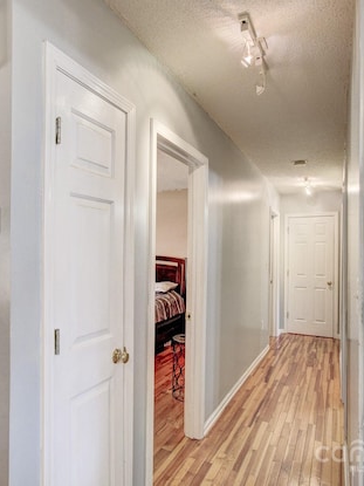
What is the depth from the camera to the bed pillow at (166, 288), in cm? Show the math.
Edges: (154, 285), (178, 285)
Physical size parallel to the image plane ≈ 36.3 cm
Size in pixels = 178 - 154 = 24 px
Focal length ≈ 330 px
Depth = focal length · physical size / size in pixels = 330 · 36.3 / 24 = 499.1 cm
